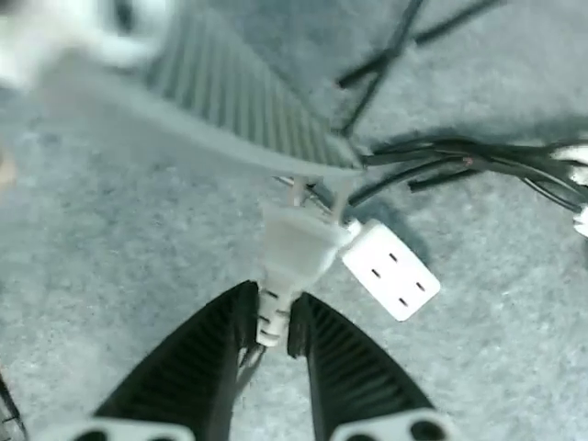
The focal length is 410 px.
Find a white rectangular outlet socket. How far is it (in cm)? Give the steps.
Pixel: (390, 271)
Opposite edges: (356, 237), (423, 304)
Span in the image = sqrt((423 - 356)^2 + (304 - 237)^2) = 95 px
Actual span ≈ 4.9 cm
Distance from the camera = focal length * actual span / span in the image = 410 * 4.9 / 95 = 21.1 cm
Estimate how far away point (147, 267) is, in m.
0.21
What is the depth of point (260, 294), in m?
0.12
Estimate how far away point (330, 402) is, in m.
0.09
